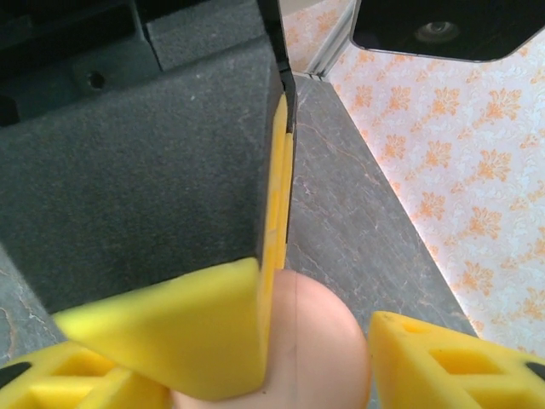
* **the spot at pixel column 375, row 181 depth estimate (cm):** 64
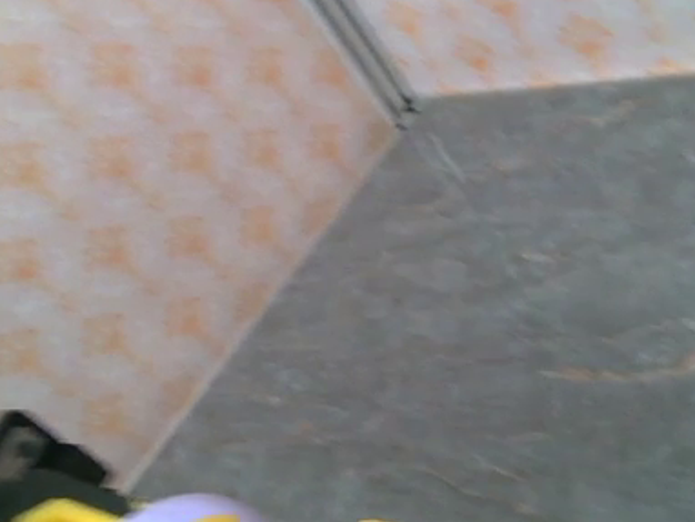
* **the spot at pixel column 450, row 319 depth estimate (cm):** 61
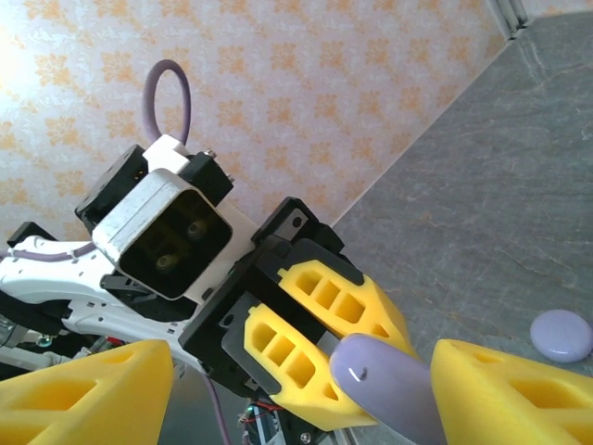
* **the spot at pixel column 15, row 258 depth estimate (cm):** 37
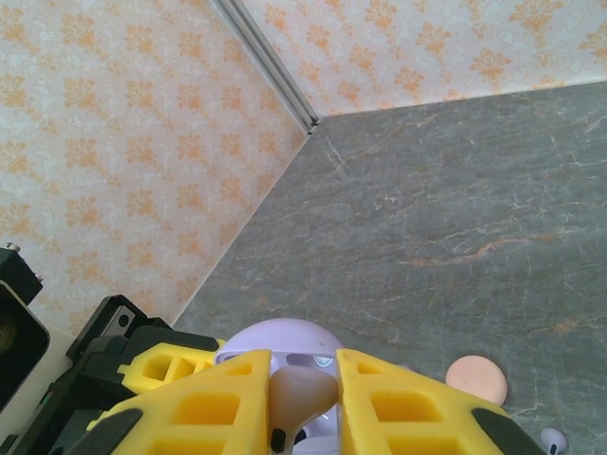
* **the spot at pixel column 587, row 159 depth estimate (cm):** 42
